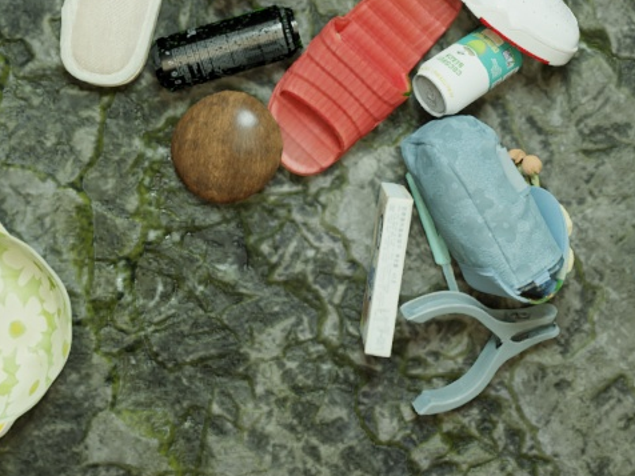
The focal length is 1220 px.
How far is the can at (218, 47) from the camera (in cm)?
114.3
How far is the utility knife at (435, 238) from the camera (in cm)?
119.5
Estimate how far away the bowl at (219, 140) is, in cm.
114.8
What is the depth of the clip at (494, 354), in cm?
119.2
